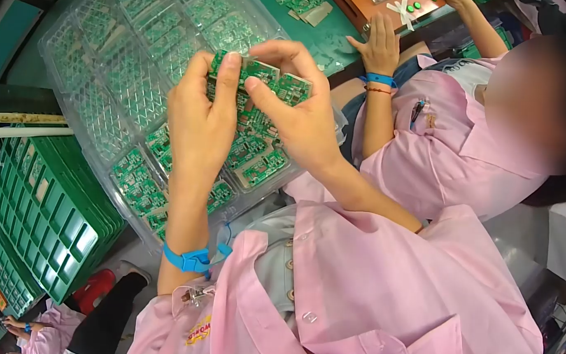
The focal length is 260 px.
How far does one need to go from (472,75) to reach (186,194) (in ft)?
1.826

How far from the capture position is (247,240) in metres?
0.291

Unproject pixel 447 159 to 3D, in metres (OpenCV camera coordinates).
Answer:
(0.244, -0.026, 0.318)

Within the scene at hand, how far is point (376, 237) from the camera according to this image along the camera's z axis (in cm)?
20.5

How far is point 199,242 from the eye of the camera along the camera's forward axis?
24.4 cm

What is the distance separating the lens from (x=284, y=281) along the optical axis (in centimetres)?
22.2

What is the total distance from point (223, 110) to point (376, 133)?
0.410 m

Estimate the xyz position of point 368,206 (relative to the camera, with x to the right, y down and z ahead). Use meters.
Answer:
(0.087, 0.030, 0.248)

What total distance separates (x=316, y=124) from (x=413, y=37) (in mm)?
1407

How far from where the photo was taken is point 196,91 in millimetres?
173

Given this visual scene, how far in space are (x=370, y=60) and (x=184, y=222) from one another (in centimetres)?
46.9

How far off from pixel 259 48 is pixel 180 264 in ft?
0.712

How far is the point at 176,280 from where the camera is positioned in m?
0.258

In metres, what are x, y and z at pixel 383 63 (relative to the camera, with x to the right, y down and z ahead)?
(0.209, -0.231, 0.456)

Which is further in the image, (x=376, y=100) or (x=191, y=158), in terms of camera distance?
(x=376, y=100)

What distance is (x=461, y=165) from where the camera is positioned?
0.301 metres

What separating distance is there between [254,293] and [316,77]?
181 millimetres

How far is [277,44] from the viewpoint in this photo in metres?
0.176

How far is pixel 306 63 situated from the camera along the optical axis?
187 mm
